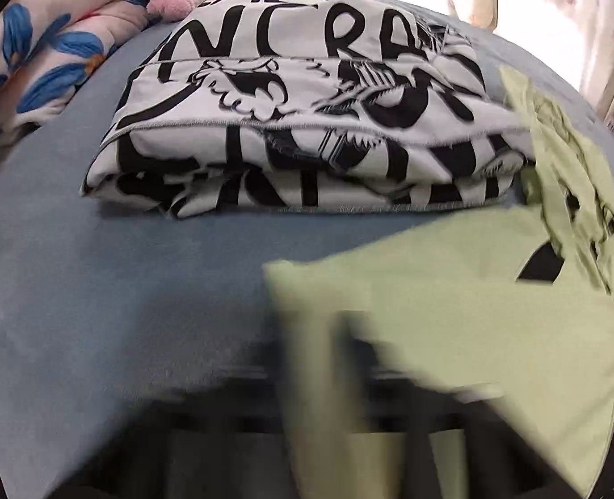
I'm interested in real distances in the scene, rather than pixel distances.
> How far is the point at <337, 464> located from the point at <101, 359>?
~12 cm
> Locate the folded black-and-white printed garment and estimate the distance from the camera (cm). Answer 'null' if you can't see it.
<305, 136>, 12 cm
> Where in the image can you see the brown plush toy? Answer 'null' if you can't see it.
null
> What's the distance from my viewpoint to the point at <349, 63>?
~17 cm
